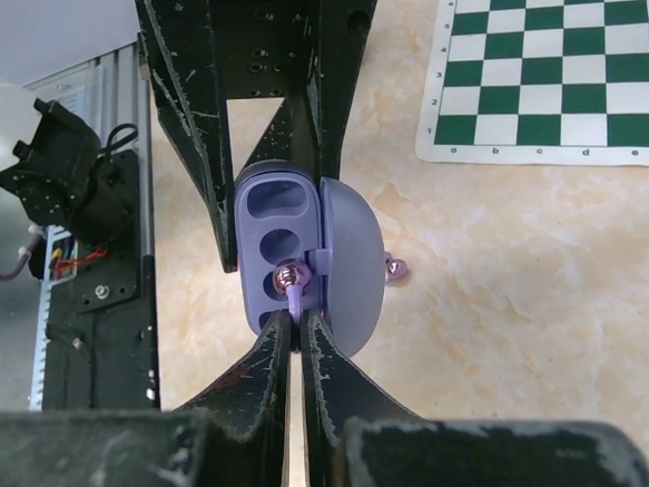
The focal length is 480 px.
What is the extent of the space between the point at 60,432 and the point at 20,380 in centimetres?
51.7

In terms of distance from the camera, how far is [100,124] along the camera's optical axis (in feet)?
2.02

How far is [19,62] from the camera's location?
2.187 ft

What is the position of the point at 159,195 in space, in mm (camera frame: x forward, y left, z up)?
(531, 183, 53)

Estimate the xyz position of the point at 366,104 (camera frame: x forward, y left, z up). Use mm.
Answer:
(518, -44, 148)

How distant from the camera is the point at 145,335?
0.45m

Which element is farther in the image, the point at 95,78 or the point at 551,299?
the point at 95,78

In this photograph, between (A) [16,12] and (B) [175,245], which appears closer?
(B) [175,245]

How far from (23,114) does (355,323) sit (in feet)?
1.20

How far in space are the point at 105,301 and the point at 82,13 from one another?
1.358ft

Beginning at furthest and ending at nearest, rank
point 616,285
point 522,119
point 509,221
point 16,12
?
point 16,12, point 522,119, point 509,221, point 616,285

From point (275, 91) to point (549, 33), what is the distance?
414mm

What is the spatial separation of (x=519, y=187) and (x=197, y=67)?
1.157 feet

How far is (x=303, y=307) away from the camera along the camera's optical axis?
150 mm

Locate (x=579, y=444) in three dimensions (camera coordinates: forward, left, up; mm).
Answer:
(33, -18, -14)

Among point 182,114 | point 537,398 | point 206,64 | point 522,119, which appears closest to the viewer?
point 206,64

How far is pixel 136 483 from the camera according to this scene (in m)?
0.03

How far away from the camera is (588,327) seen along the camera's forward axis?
35.9 cm

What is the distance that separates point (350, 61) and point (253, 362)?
102mm

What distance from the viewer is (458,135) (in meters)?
0.47

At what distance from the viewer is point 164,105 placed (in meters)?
0.19

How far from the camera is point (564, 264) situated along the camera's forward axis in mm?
385
